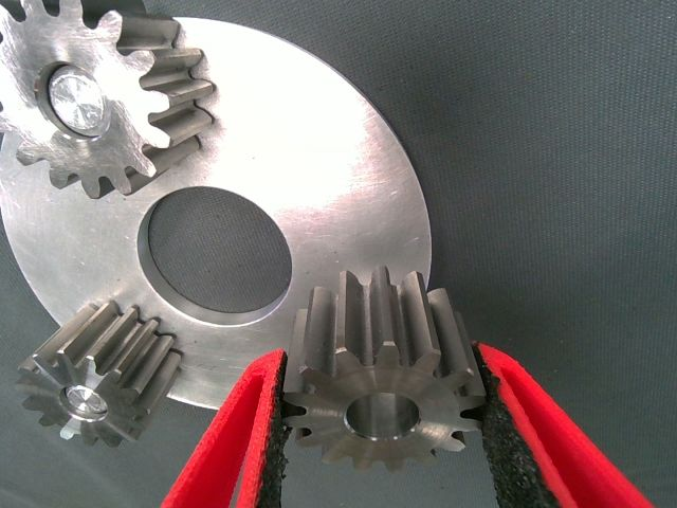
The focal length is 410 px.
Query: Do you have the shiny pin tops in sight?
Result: yes
